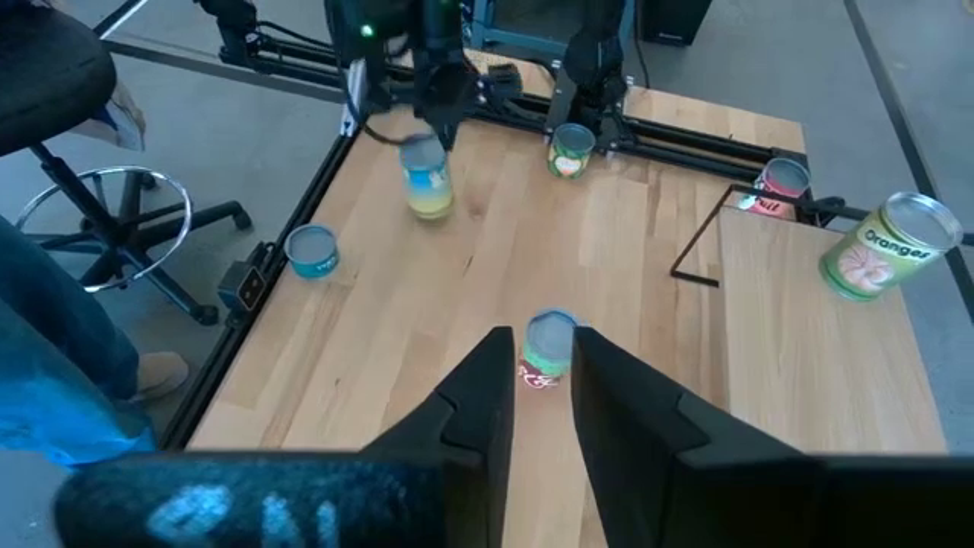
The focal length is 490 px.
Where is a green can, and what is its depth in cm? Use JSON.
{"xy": [910, 230], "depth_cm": 44.6}
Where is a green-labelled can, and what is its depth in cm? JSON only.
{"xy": [572, 142], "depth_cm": 75.1}
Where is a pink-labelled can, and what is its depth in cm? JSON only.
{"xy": [783, 180], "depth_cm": 72.6}
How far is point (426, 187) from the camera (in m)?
0.652
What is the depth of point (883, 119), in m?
2.297
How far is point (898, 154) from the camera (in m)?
2.157
